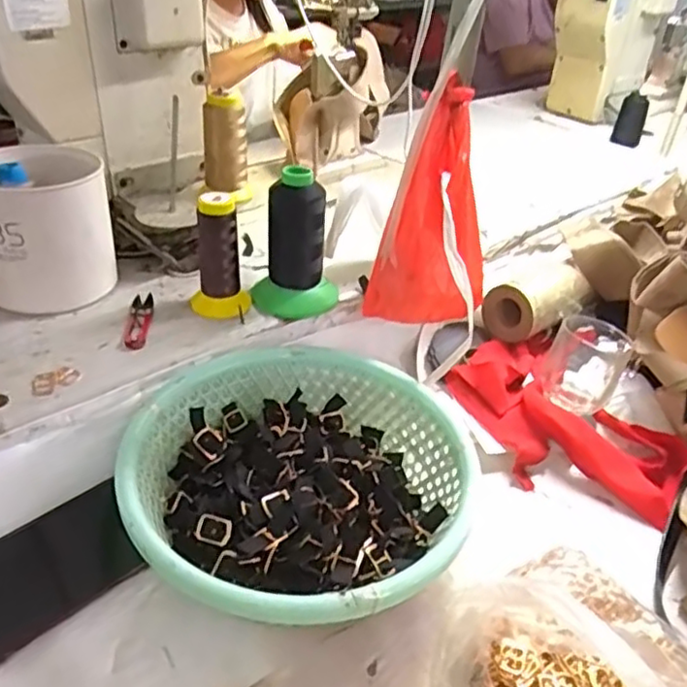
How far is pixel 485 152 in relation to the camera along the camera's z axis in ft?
5.182

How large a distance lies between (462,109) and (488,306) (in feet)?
0.793

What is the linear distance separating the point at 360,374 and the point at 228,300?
0.522 ft

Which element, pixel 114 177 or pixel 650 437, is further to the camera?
pixel 114 177

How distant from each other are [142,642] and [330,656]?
0.441 ft

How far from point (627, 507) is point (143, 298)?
20.23 inches

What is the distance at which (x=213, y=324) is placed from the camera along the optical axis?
2.144ft

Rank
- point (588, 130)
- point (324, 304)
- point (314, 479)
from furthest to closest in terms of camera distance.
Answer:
point (588, 130) > point (324, 304) > point (314, 479)

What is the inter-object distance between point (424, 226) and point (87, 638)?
428mm

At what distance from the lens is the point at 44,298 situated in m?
0.674

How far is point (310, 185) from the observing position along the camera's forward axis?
620 mm

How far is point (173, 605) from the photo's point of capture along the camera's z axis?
19.80 inches

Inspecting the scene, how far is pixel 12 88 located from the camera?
76.3 centimetres

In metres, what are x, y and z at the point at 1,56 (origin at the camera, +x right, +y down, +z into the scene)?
(-0.364, -0.305, 0.707)

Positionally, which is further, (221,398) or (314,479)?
(221,398)

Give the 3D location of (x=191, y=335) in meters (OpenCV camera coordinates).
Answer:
(-0.145, -0.008, 0.635)

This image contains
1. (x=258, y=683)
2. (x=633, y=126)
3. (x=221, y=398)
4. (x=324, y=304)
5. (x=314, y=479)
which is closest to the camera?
(x=258, y=683)

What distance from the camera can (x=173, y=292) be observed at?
2.324 feet

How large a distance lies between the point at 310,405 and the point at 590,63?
1.107m

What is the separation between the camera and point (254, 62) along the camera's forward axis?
41.36 inches

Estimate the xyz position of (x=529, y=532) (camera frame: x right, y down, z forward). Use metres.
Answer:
(0.161, 0.164, 0.576)

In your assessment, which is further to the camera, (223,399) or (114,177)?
(114,177)

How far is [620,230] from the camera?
0.865 meters
